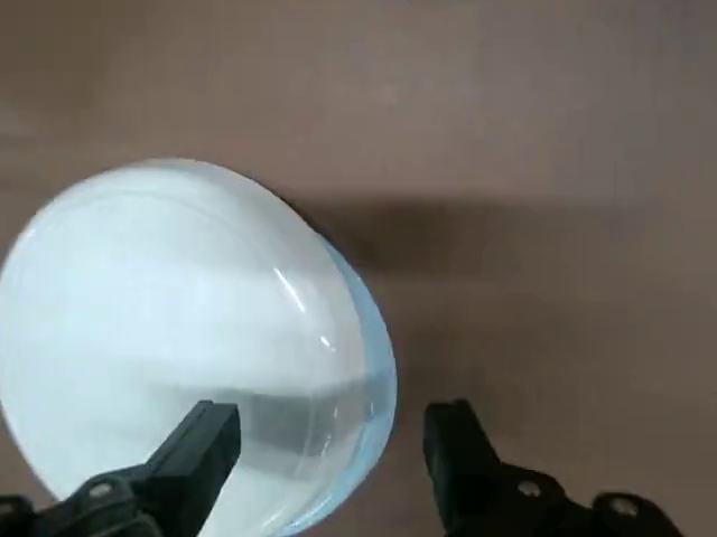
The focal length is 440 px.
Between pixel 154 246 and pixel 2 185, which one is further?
pixel 2 185

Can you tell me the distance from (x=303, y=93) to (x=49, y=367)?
0.505ft

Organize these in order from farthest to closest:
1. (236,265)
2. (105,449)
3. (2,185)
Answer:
(2,185) > (105,449) > (236,265)

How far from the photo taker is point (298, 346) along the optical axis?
159 mm

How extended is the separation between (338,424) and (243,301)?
6.0 cm

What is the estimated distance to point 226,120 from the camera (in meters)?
0.18

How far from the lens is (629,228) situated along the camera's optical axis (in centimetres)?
16.9

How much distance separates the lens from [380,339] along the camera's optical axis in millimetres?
188

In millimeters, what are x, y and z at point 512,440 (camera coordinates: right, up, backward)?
(69, -76, -197)

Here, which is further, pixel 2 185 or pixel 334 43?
pixel 2 185

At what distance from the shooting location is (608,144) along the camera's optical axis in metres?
0.16

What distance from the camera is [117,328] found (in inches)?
6.60

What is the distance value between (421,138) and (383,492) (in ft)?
0.55

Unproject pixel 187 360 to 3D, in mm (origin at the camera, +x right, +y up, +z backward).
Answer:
(-67, -34, -166)

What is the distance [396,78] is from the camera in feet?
0.55

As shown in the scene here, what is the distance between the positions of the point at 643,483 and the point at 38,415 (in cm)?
26.7

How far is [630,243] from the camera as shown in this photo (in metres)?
0.17
